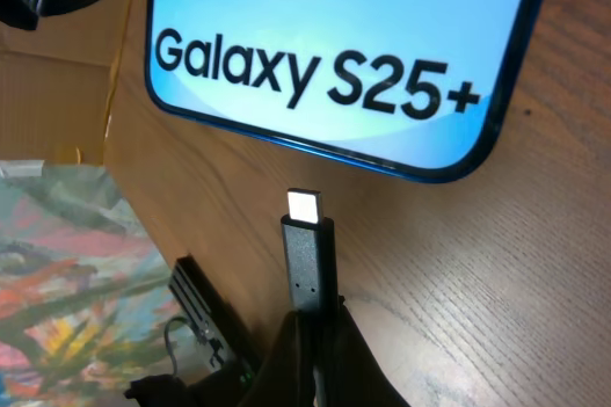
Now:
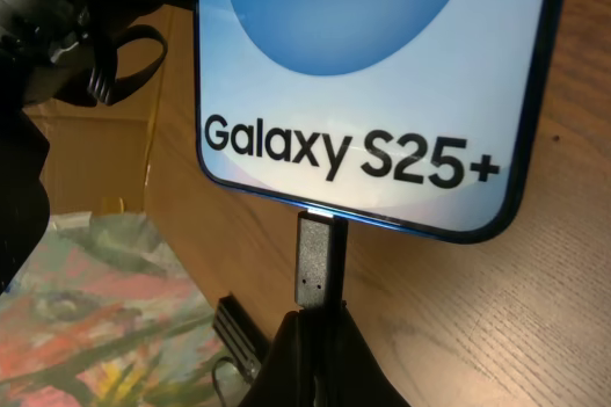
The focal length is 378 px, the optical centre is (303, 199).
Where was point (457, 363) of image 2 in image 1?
[408, 331]
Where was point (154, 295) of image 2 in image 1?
[111, 253]
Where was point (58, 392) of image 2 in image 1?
[4, 346]
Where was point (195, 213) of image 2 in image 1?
[156, 170]
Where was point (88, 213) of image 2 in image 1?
[41, 162]
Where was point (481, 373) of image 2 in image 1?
[430, 342]
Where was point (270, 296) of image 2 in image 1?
[229, 258]
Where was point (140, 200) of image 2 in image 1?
[100, 153]
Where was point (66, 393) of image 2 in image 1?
[13, 348]
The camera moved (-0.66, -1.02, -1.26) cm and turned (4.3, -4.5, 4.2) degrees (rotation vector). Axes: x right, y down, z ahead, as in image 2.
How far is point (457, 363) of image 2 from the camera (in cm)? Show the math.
Same point in image 1: (408, 331)
Lens distortion: small
Corrected for the turn = (408, 331) rotated by (-4.3, 4.5, -4.2) degrees = (456, 358)
Shift in y = 358 - 363 = -5 px, too small to triangulate
Estimated depth: about 32.4 cm
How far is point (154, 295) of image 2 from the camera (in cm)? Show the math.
Same point in image 1: (111, 253)
Lens distortion: small
Corrected for the turn = (111, 253) rotated by (-4.3, 4.5, -4.2) degrees = (150, 293)
Shift in x = 150 - 154 = -4 px, too small to triangulate
Estimated depth: about 99.6 cm
